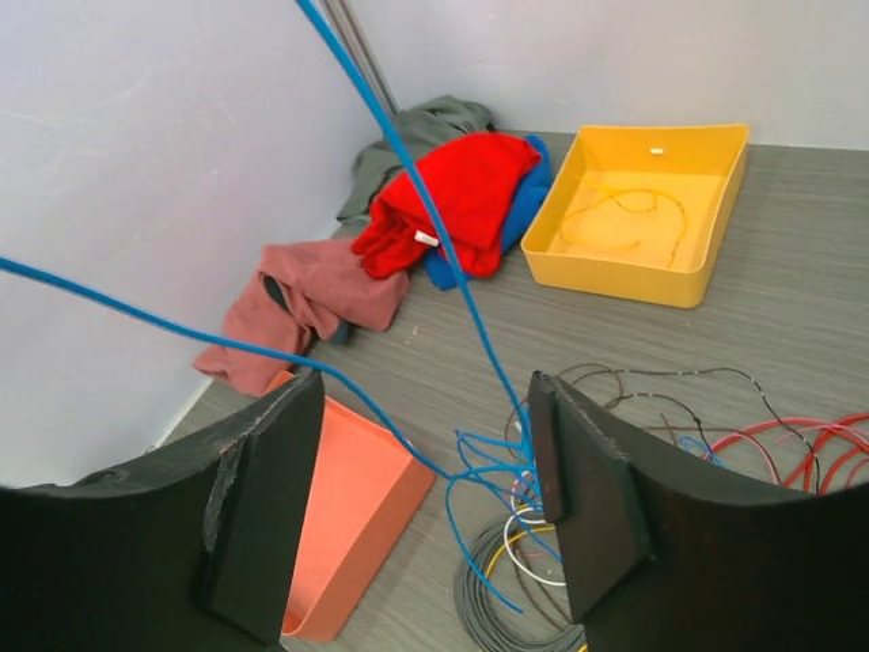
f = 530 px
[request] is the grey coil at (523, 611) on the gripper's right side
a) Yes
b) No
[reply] a
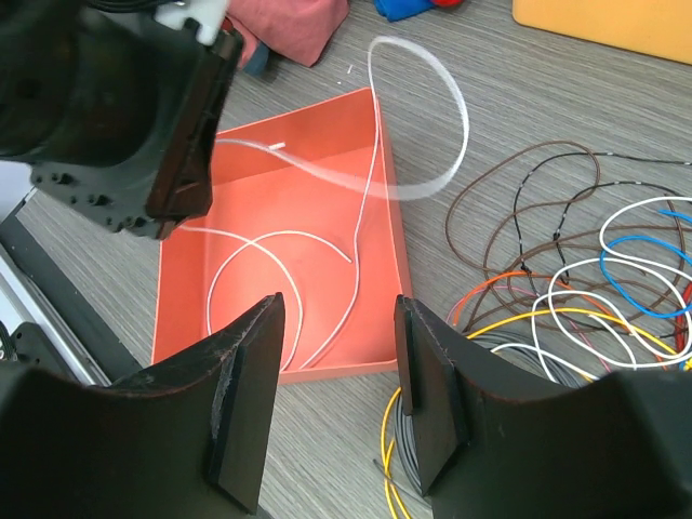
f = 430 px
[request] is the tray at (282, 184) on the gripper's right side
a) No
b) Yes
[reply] a
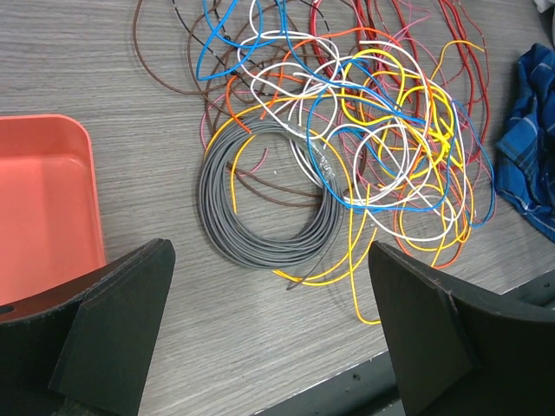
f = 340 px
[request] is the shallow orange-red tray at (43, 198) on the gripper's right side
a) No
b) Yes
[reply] a
